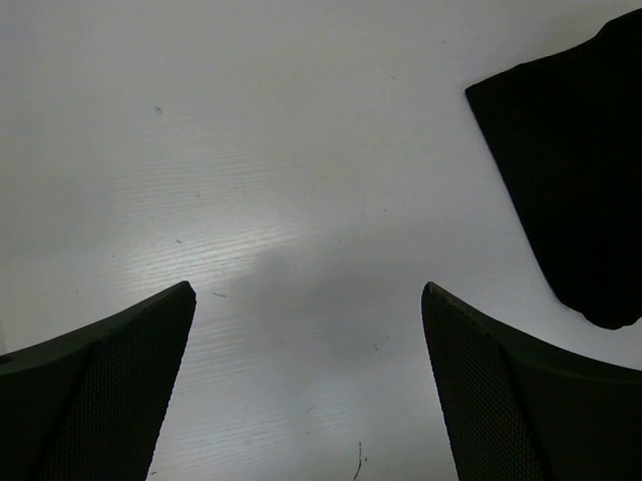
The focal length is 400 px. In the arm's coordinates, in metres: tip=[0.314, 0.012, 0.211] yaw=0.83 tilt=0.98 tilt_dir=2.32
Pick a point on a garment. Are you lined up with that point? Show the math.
Garment: at (558, 117)
Going straight down, the gripper lands at: (285, 282)
Error right in the image ≈ 0.265 m
Error up in the image ≈ 0.165 m
Image right, in the arm's axes = (cos(yaw), sin(yaw)) = (cos(0.83), sin(0.83)) = (0.675, 0.738)
Image up, in the arm's axes = (-sin(yaw), cos(yaw)) = (-0.738, 0.675)
Move = error right × image right + error up × image up = 0.265 × (0.675, 0.738) + 0.165 × (-0.738, 0.675) = (0.057, 0.307) m
Goal = tip + move = (0.314, 0.012) + (0.057, 0.307) = (0.371, 0.319) m
Distance to move = √(0.057² + 0.307²) = 0.312 m
Lined up (within 0.02 m)? 0.312 ≥ 0.02, so no
